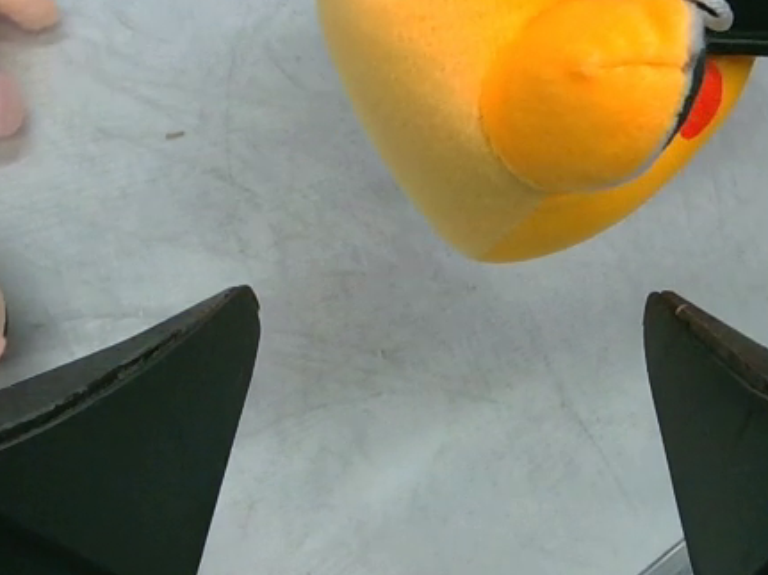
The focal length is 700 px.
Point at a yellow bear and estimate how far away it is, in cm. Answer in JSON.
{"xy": [530, 89], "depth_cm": 11.5}
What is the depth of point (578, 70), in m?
0.11
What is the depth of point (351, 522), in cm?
36.0
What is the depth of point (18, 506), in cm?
7.3
